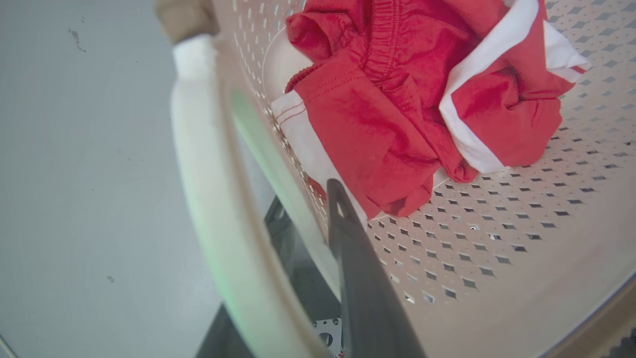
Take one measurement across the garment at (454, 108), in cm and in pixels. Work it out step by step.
True span ≈ 25.1 cm
Opposite edges: (273, 108), (559, 108)
Apparent span = 559 - 273 = 286 px
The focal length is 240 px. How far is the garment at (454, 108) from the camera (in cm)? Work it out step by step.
Distance from the camera = focal length × true span / apparent span = 240 × 25.1 / 286 = 21.1 cm
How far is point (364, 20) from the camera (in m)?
0.20
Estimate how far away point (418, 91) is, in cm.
19.7
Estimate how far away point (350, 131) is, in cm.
20.9
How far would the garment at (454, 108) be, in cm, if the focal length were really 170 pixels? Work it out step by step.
Distance from the camera = focal length × true span / apparent span = 170 × 25.1 / 286 = 14.9 cm
